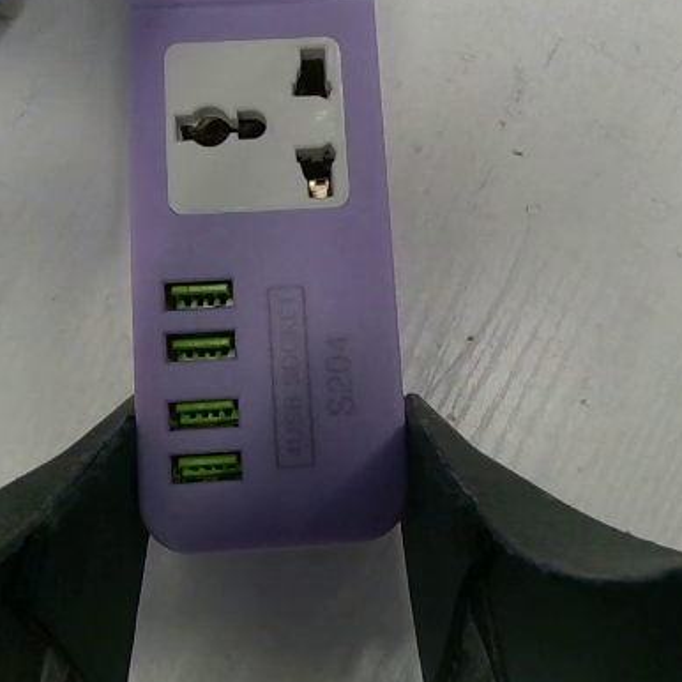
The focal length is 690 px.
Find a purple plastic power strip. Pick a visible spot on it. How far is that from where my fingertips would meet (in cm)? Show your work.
Where the fingertips would meet: at (282, 405), depth ≈ 14.8 cm
Purple plastic power strip: at (267, 218), depth ≈ 12.6 cm
Ahead = object depth − fingertip depth = 12.6 − 14.8 = -2.2 cm
Right of the fingertips ≈ -0.2 cm
Down from the fingertips ≈ -3.8 cm
Total distance = √(ahead² + right² + down²) = √((-2.2)² + (-0.2)² + (-3.8)²) = 4.4 cm
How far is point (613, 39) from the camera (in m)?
0.17
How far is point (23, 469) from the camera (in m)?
0.15
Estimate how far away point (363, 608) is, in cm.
14.9
